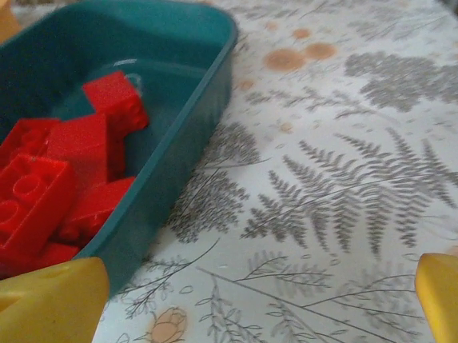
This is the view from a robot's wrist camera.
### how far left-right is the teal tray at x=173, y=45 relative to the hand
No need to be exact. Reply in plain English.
78 millimeters to the left, roughly.

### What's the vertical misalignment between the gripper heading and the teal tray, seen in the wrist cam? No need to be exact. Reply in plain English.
40 millimeters up relative to the gripper axis.

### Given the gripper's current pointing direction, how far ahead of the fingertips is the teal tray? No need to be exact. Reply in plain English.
The teal tray is 232 millimeters ahead.

